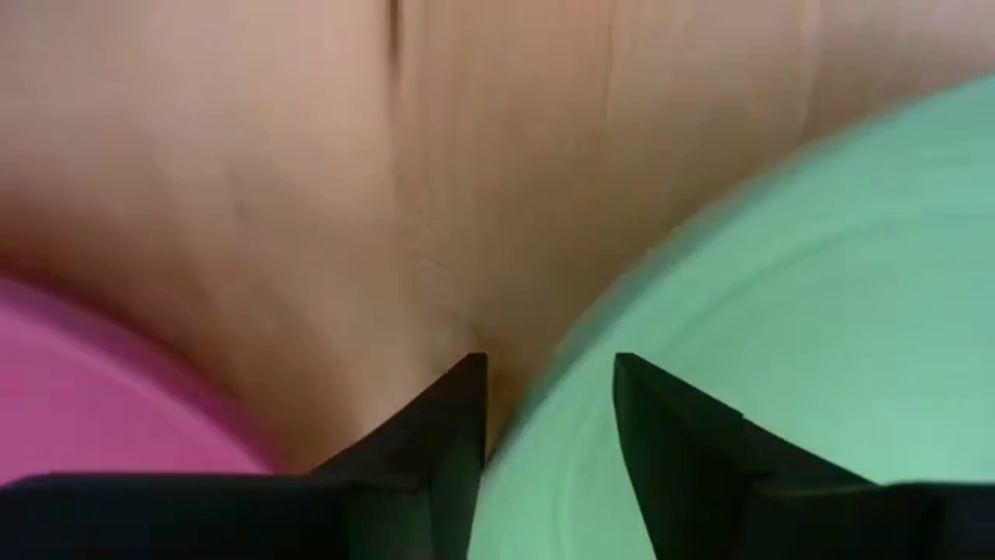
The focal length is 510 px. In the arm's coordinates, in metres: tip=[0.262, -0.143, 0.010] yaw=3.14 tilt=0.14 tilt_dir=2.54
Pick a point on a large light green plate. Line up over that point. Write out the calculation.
Large light green plate: at (810, 304)
Where the gripper would land: (533, 329)
Offset right in the picture ~ 0.063 m
Offset up in the picture ~ 0.010 m
Picture right, in the arm's axes = (cos(yaw), sin(yaw)) = (cos(3.14), sin(3.14)) = (-1.000, 0.002)
Picture up, in the arm's axes = (-sin(yaw), cos(yaw)) = (-0.002, -1.000)
Move = offset right * picture right + offset up * picture up = 0.063 * (-1.000, 0.002) + 0.010 * (-0.002, -1.000) = (-0.063, -0.010) m
Target = tip + move = (0.262, -0.143) + (-0.063, -0.010) = (0.199, -0.153) m
Length of the move = sqrt((-0.063)**2 + (-0.010)**2) = 0.064 m
Lined up to begin with (within 0.02 m)? 0.064 >= 0.02, so no
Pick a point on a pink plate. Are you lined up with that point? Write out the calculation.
Pink plate: at (109, 409)
Where the gripper would land: (533, 329)
Offset right in the picture ~ -0.099 m
Offset up in the picture ~ -0.010 m
Picture right, in the arm's axes = (cos(yaw), sin(yaw)) = (cos(3.14), sin(3.14)) = (-1.000, 0.002)
Picture up, in the arm's axes = (-sin(yaw), cos(yaw)) = (-0.002, -1.000)
Move = offset right * picture right + offset up * picture up = -0.099 * (-1.000, 0.002) + (-0.010) * (-0.002, -1.000) = (0.099, 0.010) m
Target = tip + move = (0.262, -0.143) + (0.099, 0.010) = (0.361, -0.133) m
Length of the move = sqrt(0.099**2 + 0.010**2) = 0.100 m
Lined up (within 0.02 m)? 0.100 >= 0.02, so no
